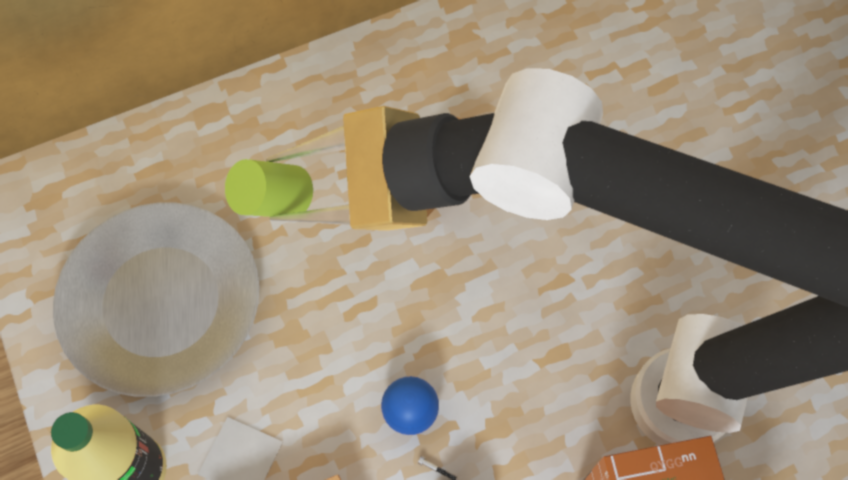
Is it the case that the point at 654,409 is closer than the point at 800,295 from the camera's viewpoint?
Yes

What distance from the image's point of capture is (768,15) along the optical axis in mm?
1177

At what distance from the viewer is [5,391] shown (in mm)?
1626

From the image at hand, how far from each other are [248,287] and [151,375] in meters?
0.13

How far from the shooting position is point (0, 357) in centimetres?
164.8

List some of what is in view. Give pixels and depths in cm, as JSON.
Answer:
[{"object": "ball", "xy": [410, 405], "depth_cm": 94.4}, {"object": "bolt", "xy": [435, 468], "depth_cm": 97.0}]

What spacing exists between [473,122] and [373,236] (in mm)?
361

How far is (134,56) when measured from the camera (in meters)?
1.05

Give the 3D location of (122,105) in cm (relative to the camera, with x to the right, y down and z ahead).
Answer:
(-33.8, -15.1, 112.0)

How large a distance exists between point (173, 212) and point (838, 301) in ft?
2.25

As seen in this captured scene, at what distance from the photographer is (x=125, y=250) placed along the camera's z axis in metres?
1.06

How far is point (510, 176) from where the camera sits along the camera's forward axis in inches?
27.26

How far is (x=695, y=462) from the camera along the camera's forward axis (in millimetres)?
797

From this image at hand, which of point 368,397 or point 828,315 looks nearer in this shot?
point 828,315

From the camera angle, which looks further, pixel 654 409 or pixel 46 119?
pixel 46 119

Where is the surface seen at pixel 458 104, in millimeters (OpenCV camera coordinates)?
(39, -154, 1133)

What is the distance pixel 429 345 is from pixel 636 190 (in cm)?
40.8

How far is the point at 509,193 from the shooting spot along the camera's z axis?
2.352ft
